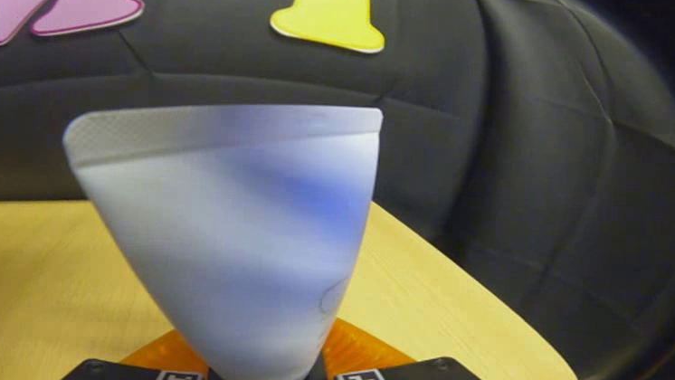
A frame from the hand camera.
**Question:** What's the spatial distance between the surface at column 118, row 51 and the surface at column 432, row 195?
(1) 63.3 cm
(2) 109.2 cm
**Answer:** 1

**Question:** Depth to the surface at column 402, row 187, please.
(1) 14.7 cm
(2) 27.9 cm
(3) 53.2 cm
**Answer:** 3

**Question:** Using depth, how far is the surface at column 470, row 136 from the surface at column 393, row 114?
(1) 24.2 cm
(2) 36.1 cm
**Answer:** 1

